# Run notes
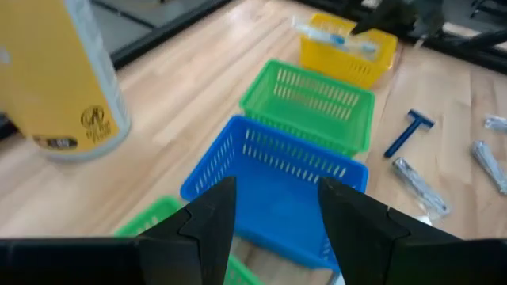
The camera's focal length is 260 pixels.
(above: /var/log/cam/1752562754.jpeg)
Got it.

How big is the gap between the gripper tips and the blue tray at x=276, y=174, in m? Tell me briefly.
roughly 0.20 metres
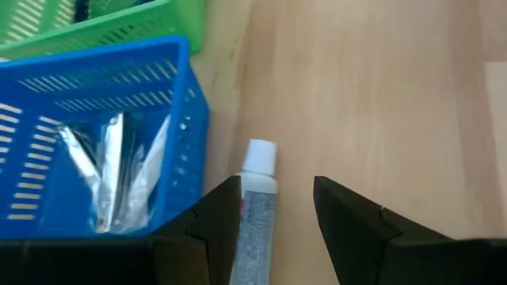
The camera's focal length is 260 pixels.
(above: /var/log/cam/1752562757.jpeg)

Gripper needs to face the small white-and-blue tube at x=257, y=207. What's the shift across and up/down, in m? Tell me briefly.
Approximately 0.01 metres to the left and 0.02 metres down.
